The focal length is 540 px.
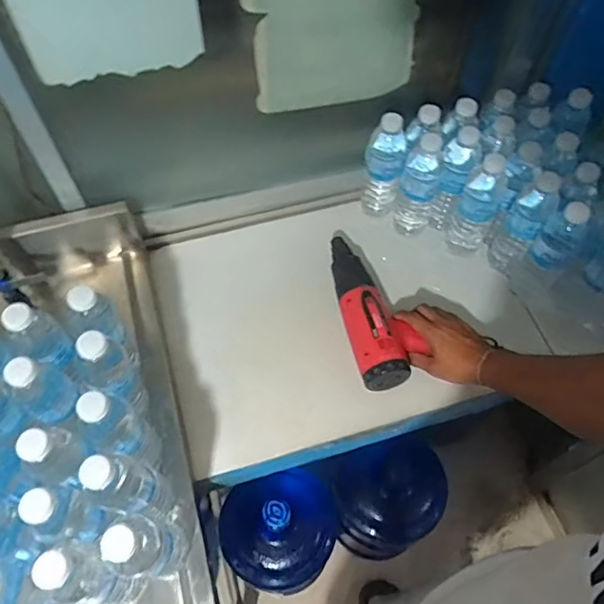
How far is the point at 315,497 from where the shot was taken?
114.1 cm

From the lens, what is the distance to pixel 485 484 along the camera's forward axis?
1.486 meters

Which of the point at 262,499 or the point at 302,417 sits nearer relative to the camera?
the point at 302,417

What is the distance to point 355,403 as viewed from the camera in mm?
812

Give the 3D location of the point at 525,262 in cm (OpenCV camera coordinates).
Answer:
(33.3, -5.9, 80.7)

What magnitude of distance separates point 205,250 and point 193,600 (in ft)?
1.769

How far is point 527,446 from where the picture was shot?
1.412m

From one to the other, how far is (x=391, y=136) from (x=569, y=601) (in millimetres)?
693

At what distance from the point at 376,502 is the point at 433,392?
0.488 m

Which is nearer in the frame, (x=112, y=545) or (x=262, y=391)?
(x=112, y=545)

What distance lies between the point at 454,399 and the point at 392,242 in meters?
0.309

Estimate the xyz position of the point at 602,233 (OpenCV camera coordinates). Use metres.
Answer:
(0.422, -0.097, 0.761)

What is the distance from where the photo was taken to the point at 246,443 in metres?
0.797

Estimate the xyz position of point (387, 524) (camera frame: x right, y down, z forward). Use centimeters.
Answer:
(18.9, 49.2, 119.6)

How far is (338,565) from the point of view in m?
1.405

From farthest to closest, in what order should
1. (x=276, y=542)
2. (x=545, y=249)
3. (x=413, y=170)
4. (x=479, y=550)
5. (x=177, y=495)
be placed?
(x=479, y=550), (x=276, y=542), (x=413, y=170), (x=545, y=249), (x=177, y=495)

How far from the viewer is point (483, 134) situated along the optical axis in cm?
84.6

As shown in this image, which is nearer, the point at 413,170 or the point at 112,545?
the point at 112,545

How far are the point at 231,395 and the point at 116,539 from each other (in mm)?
360

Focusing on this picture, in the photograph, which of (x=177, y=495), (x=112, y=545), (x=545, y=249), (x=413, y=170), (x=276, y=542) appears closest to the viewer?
(x=112, y=545)

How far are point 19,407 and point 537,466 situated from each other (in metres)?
1.285

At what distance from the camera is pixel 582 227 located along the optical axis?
766 mm

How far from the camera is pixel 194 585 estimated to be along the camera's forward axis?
25.91 inches
